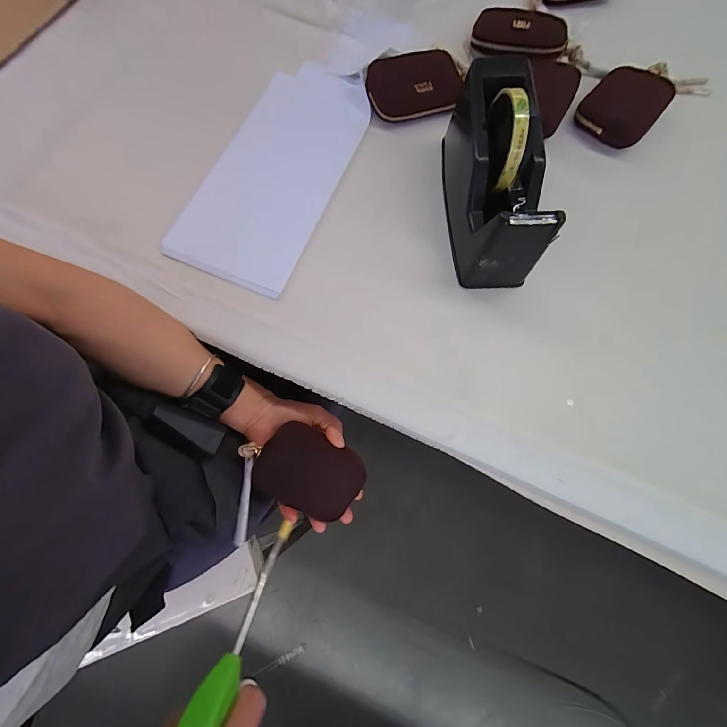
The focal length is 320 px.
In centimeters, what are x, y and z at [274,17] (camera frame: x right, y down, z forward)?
(-12.4, -48.1, 45.1)

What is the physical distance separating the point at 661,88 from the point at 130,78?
0.678 metres

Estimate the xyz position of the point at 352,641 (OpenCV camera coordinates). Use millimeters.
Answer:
(-32, 796, 928)

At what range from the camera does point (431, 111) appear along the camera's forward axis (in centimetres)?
40.0

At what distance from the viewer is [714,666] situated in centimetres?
122.5

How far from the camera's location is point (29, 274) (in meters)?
0.238

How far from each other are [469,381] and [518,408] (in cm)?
5.5

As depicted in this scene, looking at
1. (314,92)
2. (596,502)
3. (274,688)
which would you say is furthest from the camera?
(274,688)

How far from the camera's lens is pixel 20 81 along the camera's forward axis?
39.5cm

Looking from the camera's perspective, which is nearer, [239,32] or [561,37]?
[561,37]

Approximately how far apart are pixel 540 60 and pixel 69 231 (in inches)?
23.13

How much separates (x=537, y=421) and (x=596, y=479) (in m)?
0.069

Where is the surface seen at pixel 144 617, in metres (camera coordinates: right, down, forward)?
(-0.221, 0.256, 0.327)

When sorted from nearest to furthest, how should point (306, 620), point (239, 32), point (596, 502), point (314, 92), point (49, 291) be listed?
point (49, 291) < point (596, 502) < point (314, 92) < point (239, 32) < point (306, 620)

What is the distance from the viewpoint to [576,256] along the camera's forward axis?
37.5 cm

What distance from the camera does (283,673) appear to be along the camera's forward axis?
3.766 feet

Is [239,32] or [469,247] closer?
[469,247]

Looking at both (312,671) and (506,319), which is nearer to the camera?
(506,319)

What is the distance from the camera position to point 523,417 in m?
0.321

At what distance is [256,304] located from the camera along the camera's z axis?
1.125 ft

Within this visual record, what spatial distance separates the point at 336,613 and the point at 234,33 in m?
1.273

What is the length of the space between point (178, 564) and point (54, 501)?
0.678 feet

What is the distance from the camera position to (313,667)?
93.4 centimetres
